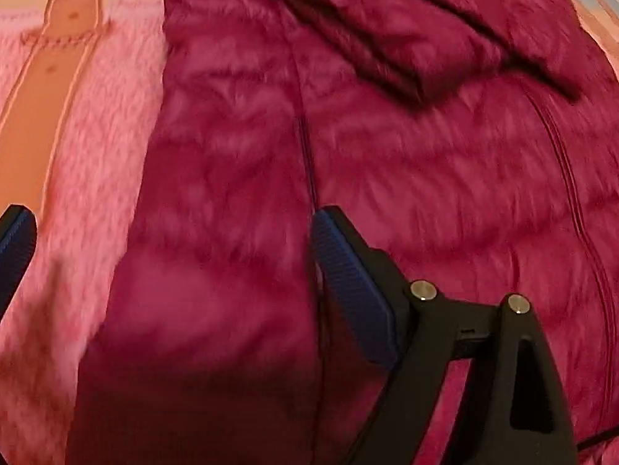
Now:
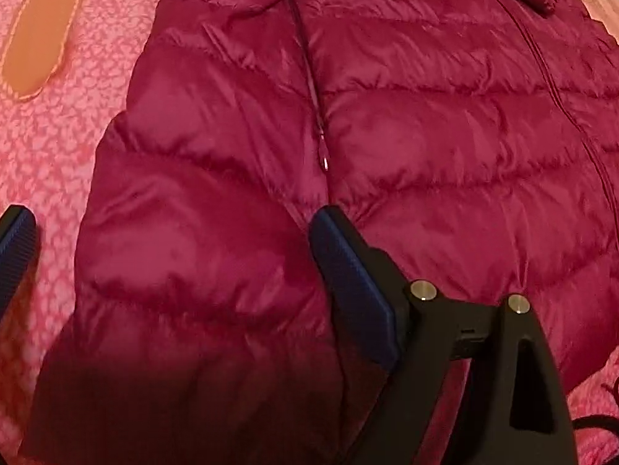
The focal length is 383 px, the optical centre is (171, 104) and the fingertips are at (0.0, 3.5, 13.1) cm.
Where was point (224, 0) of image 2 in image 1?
[225, 144]
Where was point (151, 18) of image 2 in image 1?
[142, 154]
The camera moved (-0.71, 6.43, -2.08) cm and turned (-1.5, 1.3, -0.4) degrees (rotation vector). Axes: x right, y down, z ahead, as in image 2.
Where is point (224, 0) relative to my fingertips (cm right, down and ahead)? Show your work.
In image 1: (225, 144)
Lens distortion: small
With the camera's turn undone = (225, 144) rotated by (1.5, -1.3, 0.4) degrees = (216, 134)
Shift in y = 134 - 0 = 134 px
Pixels from centre = 134 - 104 = 30 px
Depth = (focal length × move down - pixels from centre × move ahead) / shift = (383 × 6.43 - 30 × (-2.08)) / 134 = (2462.69 - (-62.4)) / 134 = 2525.09 / 134 = 18.8 cm
Right of the camera ≈ 2.7 cm
Down from the camera ≈ -5.3 cm
Offset = (right, down, depth) - fingertips = (2.7, -5.3, 18.8) - (0.0, 3.5, 13.1) = (2.7, -8.8, 5.7) cm
Would closing now pinch that exact spot? no
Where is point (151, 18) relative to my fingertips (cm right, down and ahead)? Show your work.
In image 1: (142, 154)
Lens distortion: small
With the camera's turn undone = (142, 154) rotated by (1.5, -1.3, 0.4) degrees = (133, 144)
Shift in y = 144 - 18 = 126 px
Pixels from centre = 144 - 104 = 40 px
Depth = (focal length × move down - pixels from centre × move ahead) / shift = (383 × 6.43 - 40 × (-2.08)) / 126 = (2462.69 - (-83.2)) / 126 = 2545.89 / 126 = 20.2 cm
Right of the camera = (x - centre x) × depth / focal length = (151 - 171) × 20.2 / 383 = -1.1 cm
Down from the camera = (y - centre y) × depth / focal length = (18 - 104) × 20.2 / 383 = -4.5 cm
Offset = (right, down, depth) - fingertips = (-1.1, -4.5, 20.2) - (0.0, 3.5, 13.1) = (-1.1, -8.0, 7.1) cm
Would closing now pinch that exact spot? no
